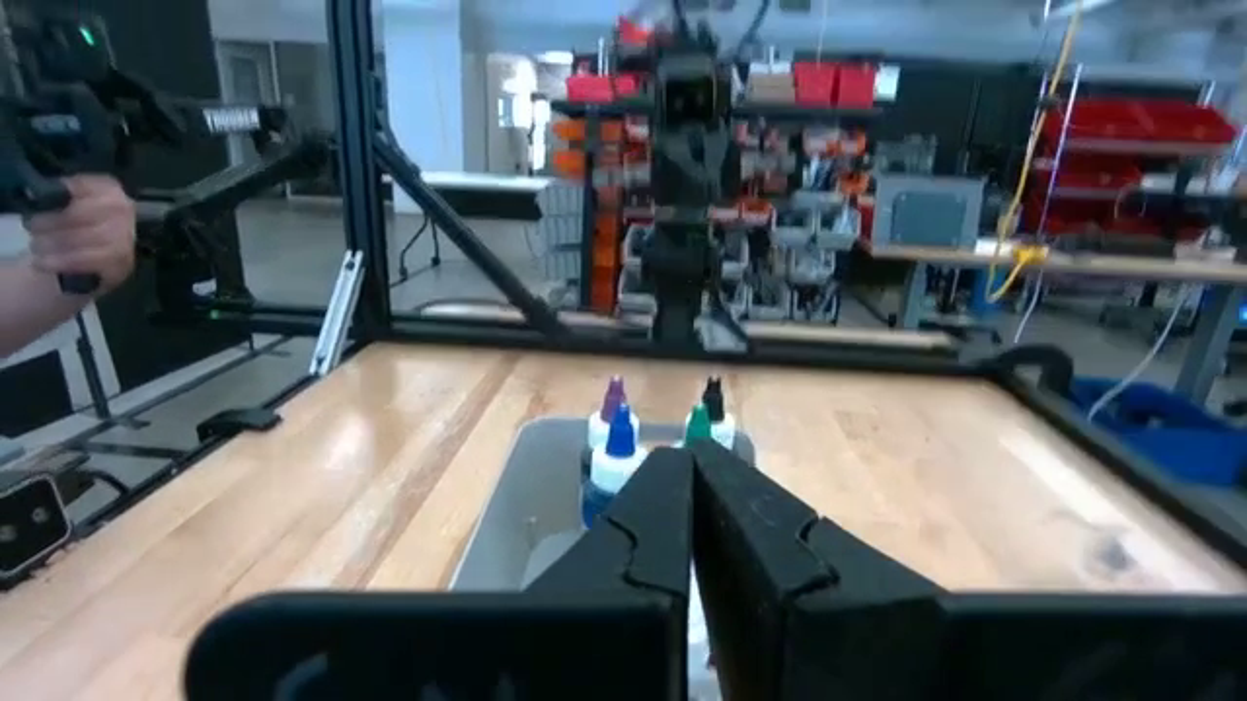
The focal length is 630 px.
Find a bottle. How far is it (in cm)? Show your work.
Position in the image: (620, 456)
Endpoints: (582, 519), (633, 429)
Size in pixels = √((633 - 582)² + (519 - 429)²) = 103 px
Physical size ≈ 5.5 cm
Depth = focal length · physical size / size in pixels = 630 · 5.5 / 103 = 33.6 cm
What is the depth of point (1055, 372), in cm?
70.3
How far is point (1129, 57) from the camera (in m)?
4.00
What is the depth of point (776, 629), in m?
0.06
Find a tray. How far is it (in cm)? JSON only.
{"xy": [530, 528], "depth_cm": 38.3}
